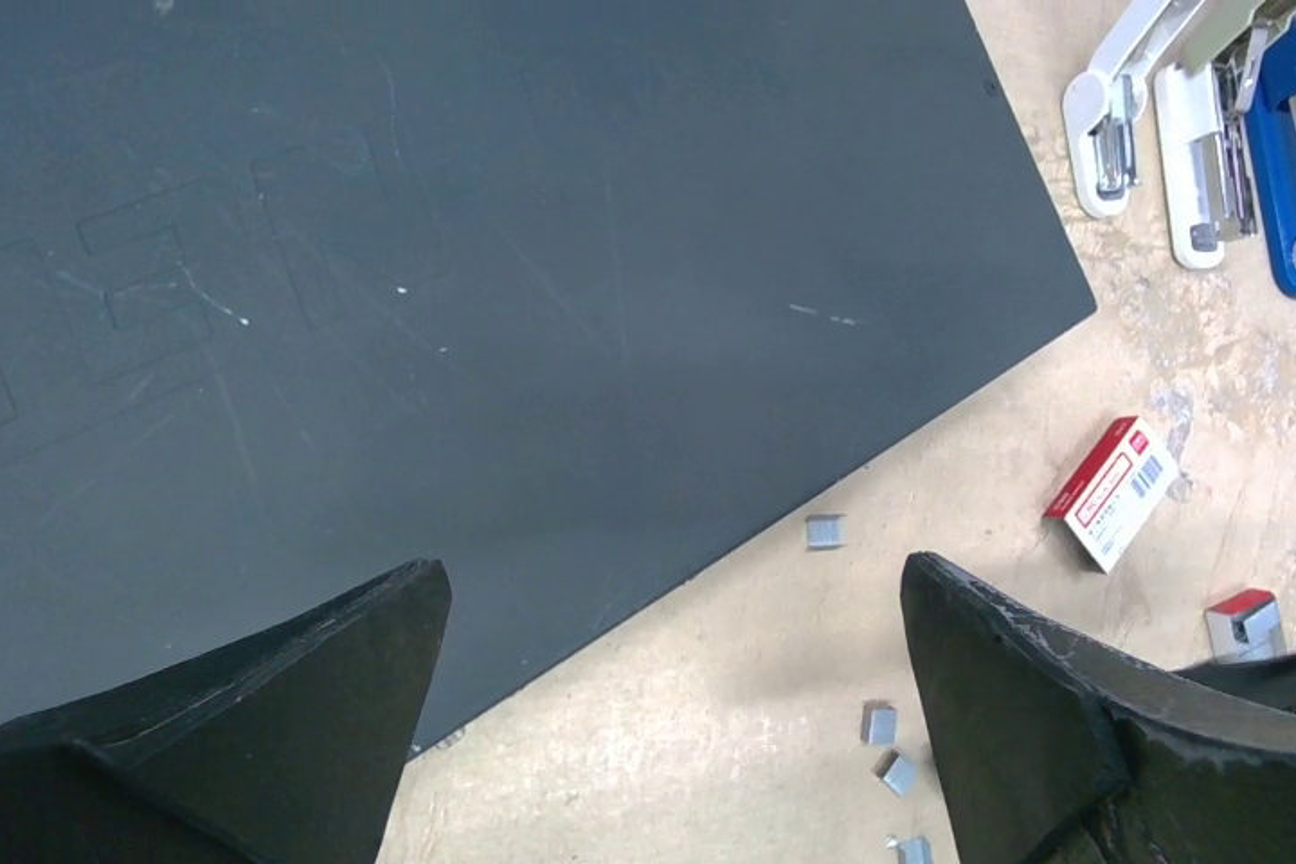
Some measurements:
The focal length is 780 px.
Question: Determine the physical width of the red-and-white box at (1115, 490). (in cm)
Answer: 4.1 centimeters.

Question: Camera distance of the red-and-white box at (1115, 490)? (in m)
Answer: 0.357 meters.

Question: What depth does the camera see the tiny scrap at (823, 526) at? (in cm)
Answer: 31.6 centimeters.

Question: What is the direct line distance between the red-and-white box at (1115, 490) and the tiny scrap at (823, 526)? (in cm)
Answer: 14.8 centimeters.

